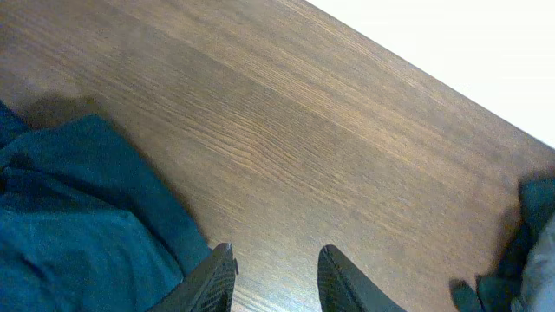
The lateral move that lines the hand up with the dark blue garment at (x=102, y=245) is 6.7 in left.
The axial distance from the jaws to the dark blue garment at (x=102, y=245) is 5.5 in.
